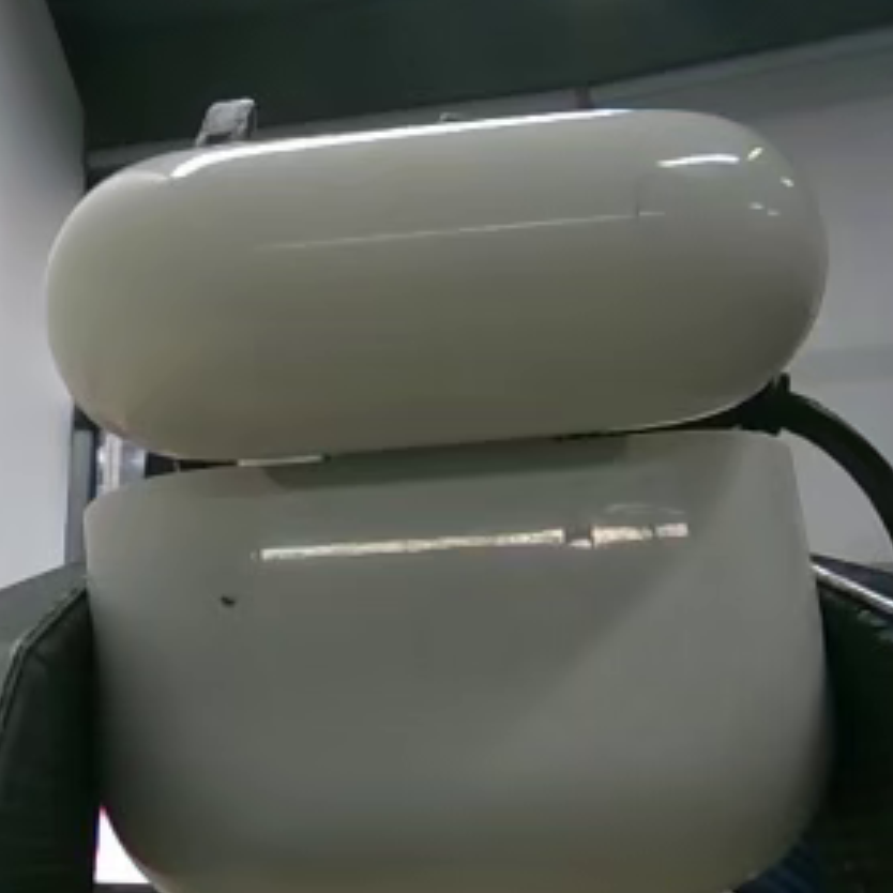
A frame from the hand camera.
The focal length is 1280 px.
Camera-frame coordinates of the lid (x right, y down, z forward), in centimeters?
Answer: (0.9, -1.5, 8.1)
